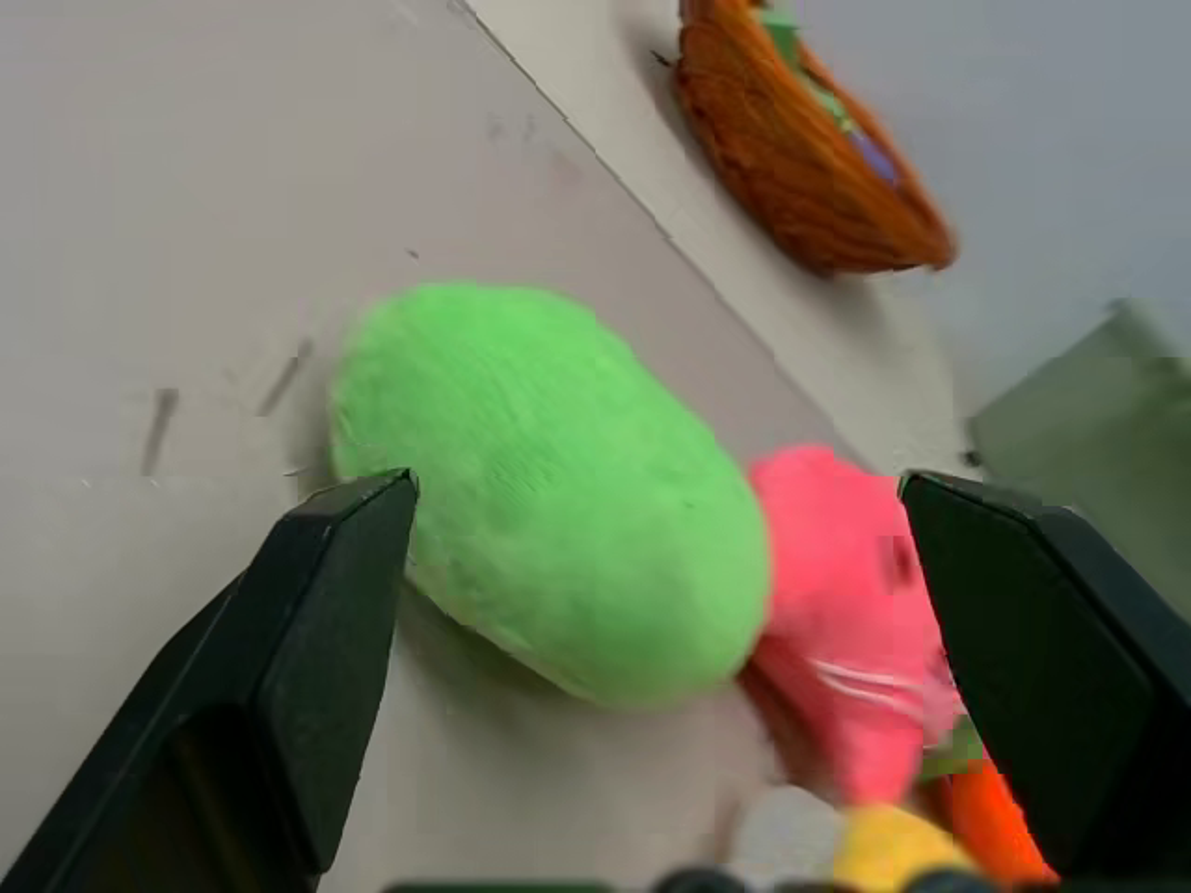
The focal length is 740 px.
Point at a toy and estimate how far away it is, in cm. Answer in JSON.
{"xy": [588, 531], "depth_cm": 13.0}
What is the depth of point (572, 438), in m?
0.135
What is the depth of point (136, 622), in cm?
10.9
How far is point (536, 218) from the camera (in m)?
0.259
